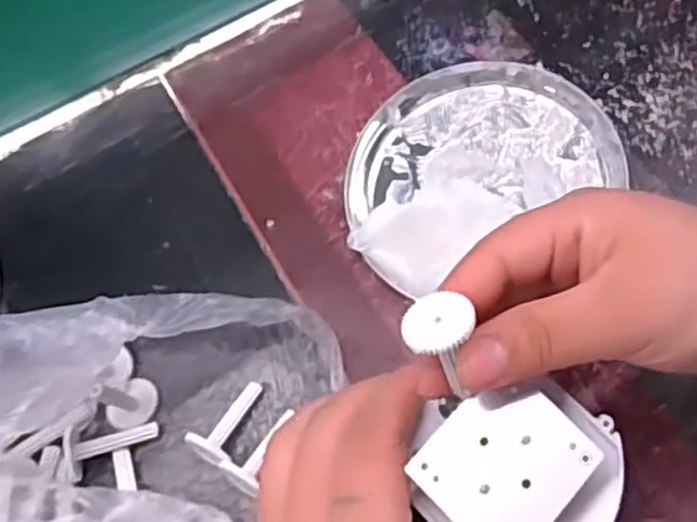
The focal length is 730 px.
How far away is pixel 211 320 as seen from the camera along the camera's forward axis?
30.3 centimetres

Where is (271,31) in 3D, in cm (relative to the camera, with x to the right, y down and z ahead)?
(-4.1, -12.9, 41.1)

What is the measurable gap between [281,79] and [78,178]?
108 mm

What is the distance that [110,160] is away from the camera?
15.73 inches

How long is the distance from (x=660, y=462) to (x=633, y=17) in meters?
0.226

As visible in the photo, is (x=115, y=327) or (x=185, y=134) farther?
(x=185, y=134)

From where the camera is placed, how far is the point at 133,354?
1.151 feet

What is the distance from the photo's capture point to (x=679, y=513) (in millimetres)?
276

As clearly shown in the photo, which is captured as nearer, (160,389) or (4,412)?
(4,412)

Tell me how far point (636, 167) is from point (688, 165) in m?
0.025

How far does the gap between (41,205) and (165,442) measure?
0.138 meters

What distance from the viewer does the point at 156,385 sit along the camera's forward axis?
0.346 meters

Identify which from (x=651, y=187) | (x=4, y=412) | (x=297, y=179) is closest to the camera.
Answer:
(x=4, y=412)

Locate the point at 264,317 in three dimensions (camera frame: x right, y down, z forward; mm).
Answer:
(-29, 19, 305)

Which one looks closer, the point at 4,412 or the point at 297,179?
the point at 4,412

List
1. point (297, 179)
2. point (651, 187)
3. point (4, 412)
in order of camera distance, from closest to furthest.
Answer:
point (4, 412), point (651, 187), point (297, 179)

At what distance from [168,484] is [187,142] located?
0.160 m

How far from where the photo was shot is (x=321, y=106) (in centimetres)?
38.3

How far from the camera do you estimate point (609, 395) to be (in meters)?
0.295

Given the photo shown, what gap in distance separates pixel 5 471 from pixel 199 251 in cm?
10.8

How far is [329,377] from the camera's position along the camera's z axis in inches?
12.62

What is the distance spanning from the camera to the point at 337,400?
0.838 feet

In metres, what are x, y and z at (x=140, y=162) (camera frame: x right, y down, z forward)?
(-0.099, -0.053, 0.395)
